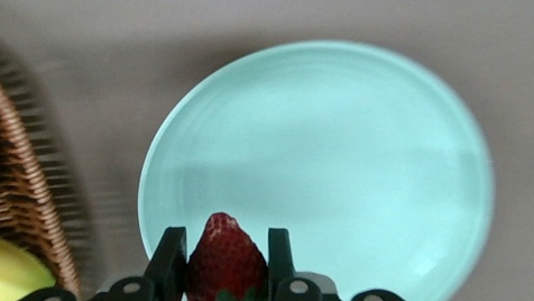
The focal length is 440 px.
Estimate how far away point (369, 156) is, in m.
0.258
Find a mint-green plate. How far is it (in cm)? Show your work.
Position in the image: (337, 143)
Endpoints: (162, 126), (491, 205)
Span in pixels = √((491 - 162)² + (205 - 126)²) = 338 px
Real span ≈ 18.9 cm
Distance from the camera = focal length × real span / span in pixels = 440 × 18.9 / 338 = 24.6 cm
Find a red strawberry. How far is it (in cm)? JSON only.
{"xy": [224, 285], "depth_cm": 14.4}
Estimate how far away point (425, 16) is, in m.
0.242
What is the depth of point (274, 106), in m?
0.250
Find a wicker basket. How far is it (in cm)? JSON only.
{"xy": [28, 204], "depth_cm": 24.8}
